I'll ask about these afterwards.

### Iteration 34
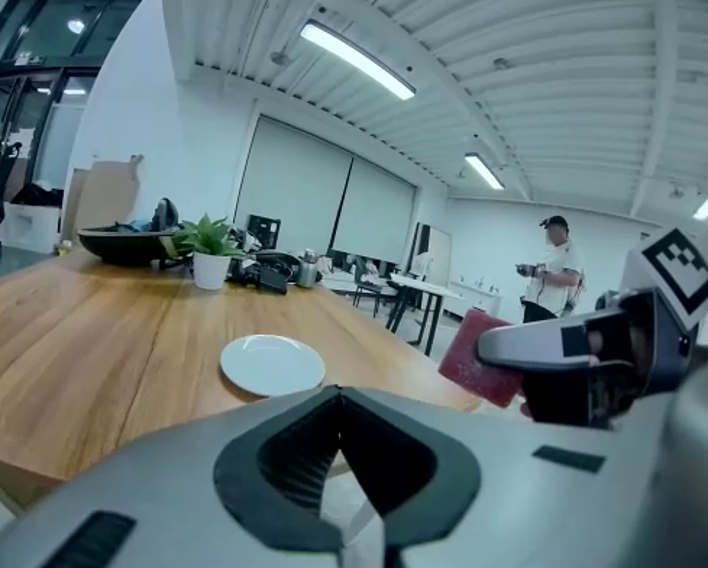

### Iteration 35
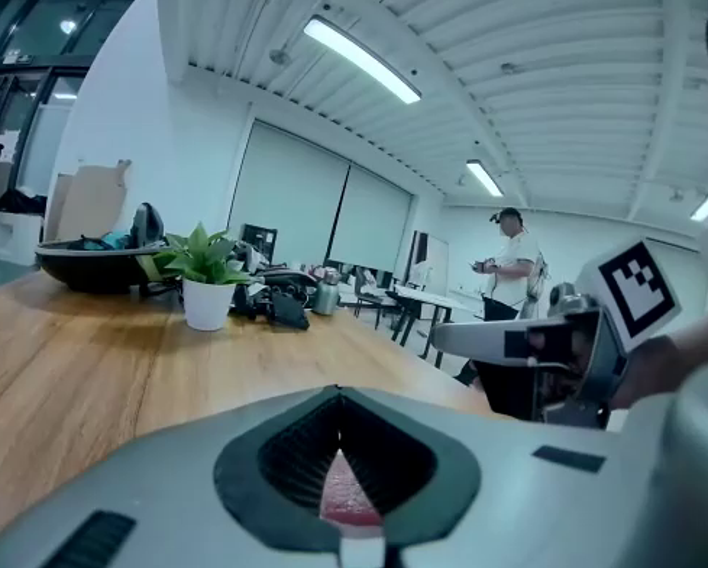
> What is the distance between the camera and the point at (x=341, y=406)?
0.10m.
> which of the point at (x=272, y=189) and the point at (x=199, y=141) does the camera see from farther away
The point at (x=272, y=189).
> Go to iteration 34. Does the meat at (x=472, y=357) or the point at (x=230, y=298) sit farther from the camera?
The point at (x=230, y=298).
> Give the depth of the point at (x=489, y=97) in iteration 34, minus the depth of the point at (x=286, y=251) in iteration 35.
-1.57m.
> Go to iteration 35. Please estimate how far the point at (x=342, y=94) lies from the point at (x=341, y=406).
3.25m.
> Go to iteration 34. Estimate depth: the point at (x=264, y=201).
3.03m.
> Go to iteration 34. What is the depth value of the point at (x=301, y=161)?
3.13m.
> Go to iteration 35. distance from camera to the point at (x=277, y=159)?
2.81m.
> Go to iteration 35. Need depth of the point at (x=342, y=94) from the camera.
2.24m.
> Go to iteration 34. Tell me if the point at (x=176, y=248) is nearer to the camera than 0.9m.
Yes.
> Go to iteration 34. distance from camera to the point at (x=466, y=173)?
3.68m.
